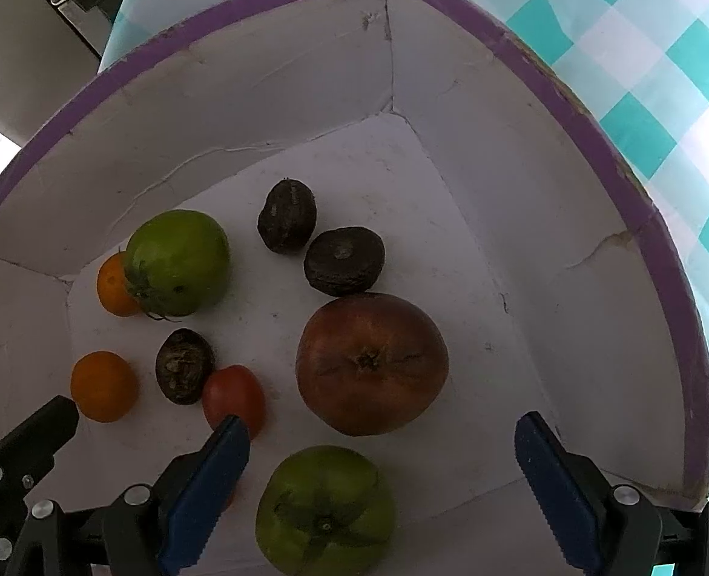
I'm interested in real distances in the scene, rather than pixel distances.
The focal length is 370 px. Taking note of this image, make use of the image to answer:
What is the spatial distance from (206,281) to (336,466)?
0.379ft

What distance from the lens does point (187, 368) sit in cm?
18.5

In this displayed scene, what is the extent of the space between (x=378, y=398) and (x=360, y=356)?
0.020 meters

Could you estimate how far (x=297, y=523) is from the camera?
13.4cm

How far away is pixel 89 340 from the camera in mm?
230

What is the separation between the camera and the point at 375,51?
7.18 inches

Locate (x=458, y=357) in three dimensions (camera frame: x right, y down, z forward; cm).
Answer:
(6.1, 4.0, 21.1)

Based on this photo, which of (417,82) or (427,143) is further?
(427,143)

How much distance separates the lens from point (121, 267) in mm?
199

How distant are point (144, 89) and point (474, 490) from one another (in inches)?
11.46

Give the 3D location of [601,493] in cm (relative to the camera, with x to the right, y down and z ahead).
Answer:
(5.9, 4.8, 6.5)

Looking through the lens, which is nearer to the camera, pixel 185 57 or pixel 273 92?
pixel 185 57

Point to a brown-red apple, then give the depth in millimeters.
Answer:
(372, 364), 153 millimeters

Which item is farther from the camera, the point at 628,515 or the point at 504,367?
the point at 504,367

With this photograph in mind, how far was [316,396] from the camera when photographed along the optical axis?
6.11 inches

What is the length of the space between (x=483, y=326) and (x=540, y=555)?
136 mm

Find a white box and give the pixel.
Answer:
[592, 119]

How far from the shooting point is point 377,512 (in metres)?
0.143

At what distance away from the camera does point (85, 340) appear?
0.231 metres
